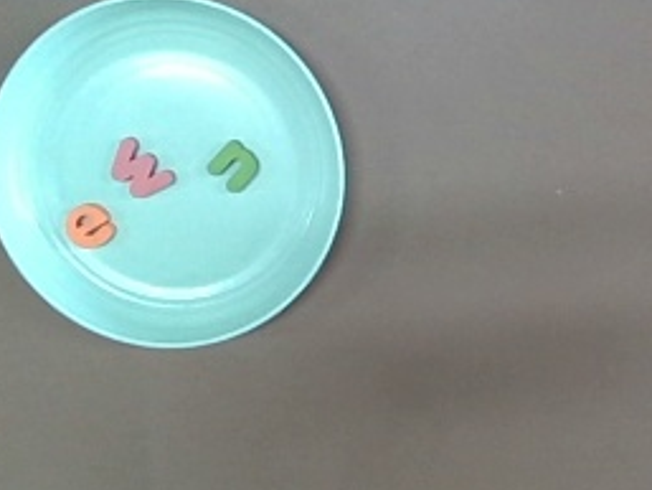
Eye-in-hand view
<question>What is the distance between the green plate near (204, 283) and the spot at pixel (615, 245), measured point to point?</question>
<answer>24.1 cm</answer>
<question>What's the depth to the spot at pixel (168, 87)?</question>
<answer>56.9 cm</answer>
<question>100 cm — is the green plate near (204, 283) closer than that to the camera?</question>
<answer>yes</answer>
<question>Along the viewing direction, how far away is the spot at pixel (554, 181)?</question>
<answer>55.7 cm</answer>
